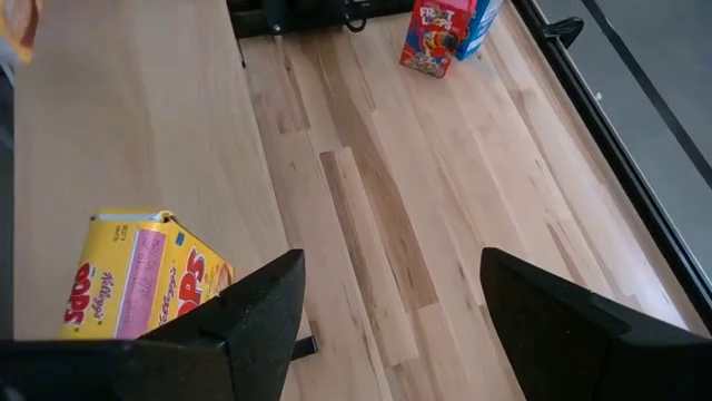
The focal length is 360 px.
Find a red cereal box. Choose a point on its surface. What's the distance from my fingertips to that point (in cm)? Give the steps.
Where the fingertips would meet: at (398, 263), depth ≈ 10.9 cm
Red cereal box: at (441, 17), depth ≈ 47.0 cm
Ahead = object depth − fingertip depth = 47.0 − 10.9 = 36.1 cm
Right of the fingertips ≈ 9.2 cm
Down from the fingertips ≈ -26.0 cm
Total distance = √(ahead² + right² + down²) = √(36.1² + 9.2² + (-26.0)²) = 45.4 cm
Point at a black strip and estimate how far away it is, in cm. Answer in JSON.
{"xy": [649, 88], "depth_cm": 183.6}
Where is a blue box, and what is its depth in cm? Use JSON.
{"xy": [473, 43], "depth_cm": 55.6}
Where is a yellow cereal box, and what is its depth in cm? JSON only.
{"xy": [151, 272], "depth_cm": 16.1}
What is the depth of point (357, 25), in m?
0.587
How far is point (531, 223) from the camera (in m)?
0.488
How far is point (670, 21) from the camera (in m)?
2.036
